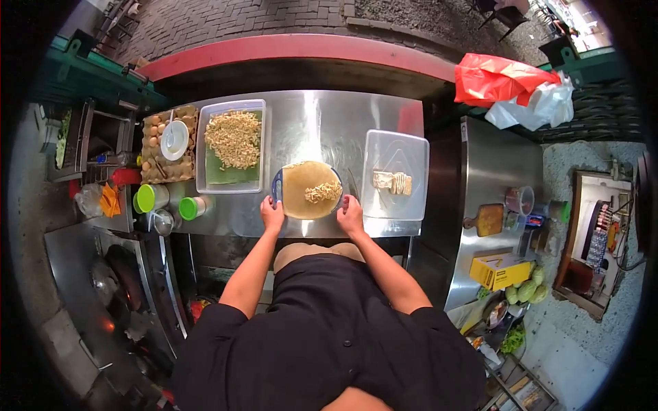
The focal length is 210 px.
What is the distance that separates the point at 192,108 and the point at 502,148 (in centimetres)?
159.6

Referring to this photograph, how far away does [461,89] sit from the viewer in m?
0.508

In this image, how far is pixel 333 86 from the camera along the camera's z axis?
0.925m

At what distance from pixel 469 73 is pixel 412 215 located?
1.989ft

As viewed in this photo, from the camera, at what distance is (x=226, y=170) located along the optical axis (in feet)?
2.506

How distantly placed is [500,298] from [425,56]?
1.468 meters

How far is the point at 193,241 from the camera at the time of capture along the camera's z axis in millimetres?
1558

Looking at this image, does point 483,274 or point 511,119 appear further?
point 483,274

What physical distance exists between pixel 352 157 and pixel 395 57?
522 millimetres

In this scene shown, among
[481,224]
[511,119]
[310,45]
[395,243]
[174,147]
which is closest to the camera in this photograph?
[511,119]

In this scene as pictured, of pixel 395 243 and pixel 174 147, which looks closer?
pixel 174 147

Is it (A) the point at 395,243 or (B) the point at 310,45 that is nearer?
(B) the point at 310,45

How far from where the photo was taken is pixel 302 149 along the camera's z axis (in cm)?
77.5

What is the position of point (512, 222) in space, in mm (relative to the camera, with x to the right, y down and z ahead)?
(968, 95, 809)

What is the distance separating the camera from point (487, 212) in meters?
0.803

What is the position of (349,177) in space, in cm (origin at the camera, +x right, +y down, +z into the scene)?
(7.3, -10.5, 81.0)

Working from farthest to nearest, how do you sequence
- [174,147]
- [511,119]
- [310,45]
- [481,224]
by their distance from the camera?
[481,224] → [310,45] → [174,147] → [511,119]

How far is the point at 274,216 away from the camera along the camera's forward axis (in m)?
0.678

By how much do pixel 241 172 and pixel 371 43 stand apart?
2.634ft

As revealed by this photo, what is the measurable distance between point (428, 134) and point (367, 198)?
67.7 centimetres

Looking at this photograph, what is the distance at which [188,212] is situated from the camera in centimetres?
68.9

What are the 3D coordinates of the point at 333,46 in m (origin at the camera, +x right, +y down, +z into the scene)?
(0.011, -0.688, 0.726)

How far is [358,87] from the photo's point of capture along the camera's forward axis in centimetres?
94.5
